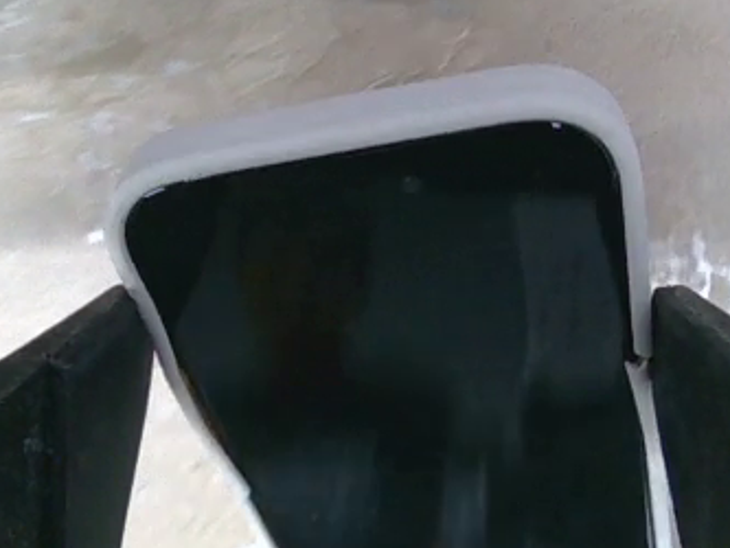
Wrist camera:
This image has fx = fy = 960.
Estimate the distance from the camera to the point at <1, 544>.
9.4 centimetres
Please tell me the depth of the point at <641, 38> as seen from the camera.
17.7 centimetres
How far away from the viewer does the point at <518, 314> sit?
14.2 centimetres
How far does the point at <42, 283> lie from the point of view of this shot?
21.0 centimetres
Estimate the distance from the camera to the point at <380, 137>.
13.0 centimetres
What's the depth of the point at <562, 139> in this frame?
12.7 centimetres
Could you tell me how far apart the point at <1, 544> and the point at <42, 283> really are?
12.4 centimetres
